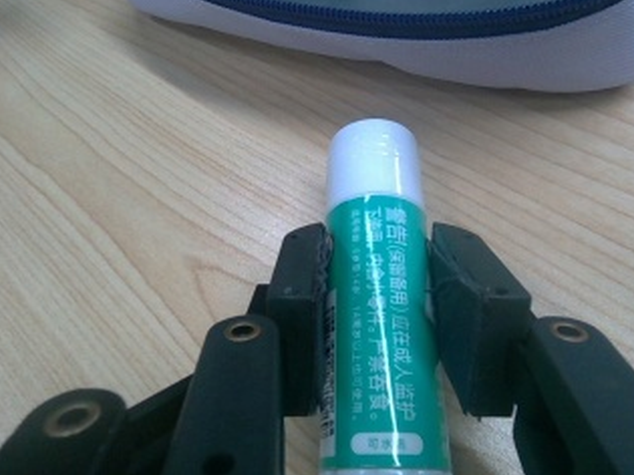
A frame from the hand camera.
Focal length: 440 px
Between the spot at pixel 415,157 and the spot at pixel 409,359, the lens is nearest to the spot at pixel 409,359.
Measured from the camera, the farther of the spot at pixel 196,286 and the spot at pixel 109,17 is the spot at pixel 109,17.
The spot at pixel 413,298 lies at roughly 8.5 centimeters from the camera.
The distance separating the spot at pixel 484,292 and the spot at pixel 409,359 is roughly 1.9 centimeters.
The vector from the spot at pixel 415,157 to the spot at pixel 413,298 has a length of 4.7 centimeters.
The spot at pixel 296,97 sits 16.2 centimeters from the camera.
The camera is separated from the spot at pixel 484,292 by 6.9 centimeters.
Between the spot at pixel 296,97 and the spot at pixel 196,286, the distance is 8.0 centimeters.
